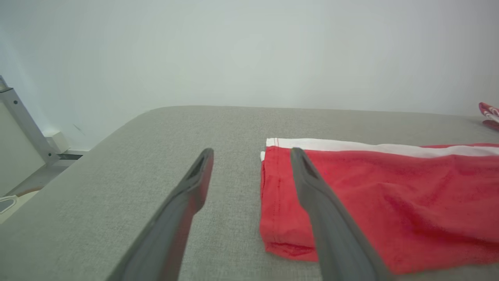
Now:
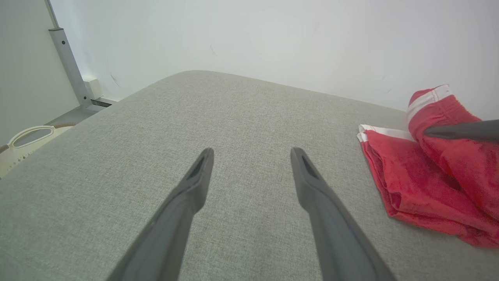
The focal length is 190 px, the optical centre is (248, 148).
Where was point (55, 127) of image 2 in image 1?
[18, 196]
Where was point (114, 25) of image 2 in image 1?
[67, 75]
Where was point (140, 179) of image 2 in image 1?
[95, 267]
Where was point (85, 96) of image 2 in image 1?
[49, 153]
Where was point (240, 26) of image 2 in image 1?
[196, 54]
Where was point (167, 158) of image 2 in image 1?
[125, 231]
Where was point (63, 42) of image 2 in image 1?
[15, 102]
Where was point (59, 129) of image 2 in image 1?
[23, 196]
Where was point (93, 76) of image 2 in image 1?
[56, 130]
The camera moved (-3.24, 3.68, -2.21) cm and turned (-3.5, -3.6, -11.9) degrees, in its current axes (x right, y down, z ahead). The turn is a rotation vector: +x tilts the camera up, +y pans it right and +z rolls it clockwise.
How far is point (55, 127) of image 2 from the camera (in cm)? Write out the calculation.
In image 1: (18, 196)
Lens distortion: too large to triangulate
Estimated depth: about 57.6 cm
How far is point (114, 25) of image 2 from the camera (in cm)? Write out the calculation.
In image 1: (67, 75)
Lens distortion: too large to triangulate
Estimated depth: about 67.5 cm
